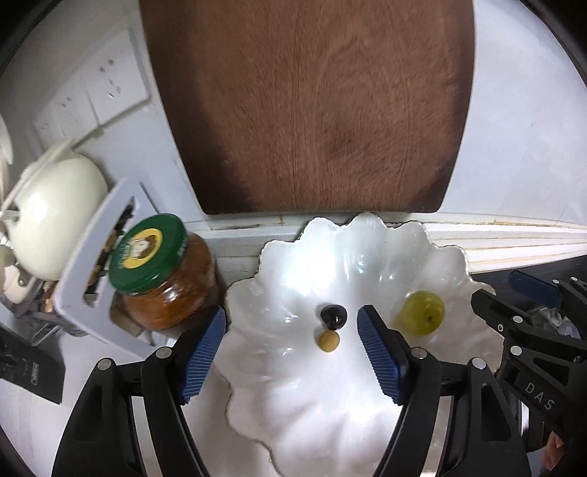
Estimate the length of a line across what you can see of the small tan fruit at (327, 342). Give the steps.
True size ≈ 2.3 cm
Endpoints: (320, 349), (337, 333)
Apparent size = √((337 − 320)² + (349 − 333)²) = 23 px
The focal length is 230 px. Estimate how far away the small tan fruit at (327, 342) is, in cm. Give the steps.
Distance = focal length × true size ÷ apparent size = 230 × 2.3 ÷ 23 = 23.0 cm
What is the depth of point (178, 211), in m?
0.28
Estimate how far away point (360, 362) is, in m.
0.21
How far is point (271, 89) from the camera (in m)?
0.14
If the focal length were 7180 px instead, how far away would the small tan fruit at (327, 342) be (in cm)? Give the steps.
Distance = focal length × true size ÷ apparent size = 7180 × 2.3 ÷ 23 = 718.0 cm
